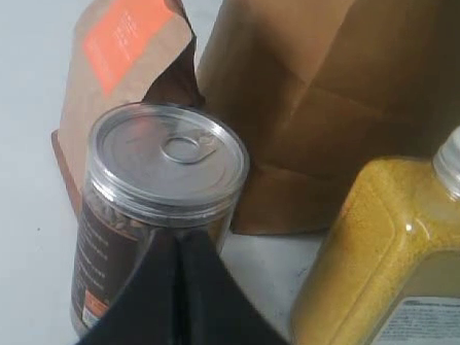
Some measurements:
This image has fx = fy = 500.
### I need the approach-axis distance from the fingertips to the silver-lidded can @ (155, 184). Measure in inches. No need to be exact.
3 inches.

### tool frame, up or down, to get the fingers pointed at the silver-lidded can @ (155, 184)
Down.

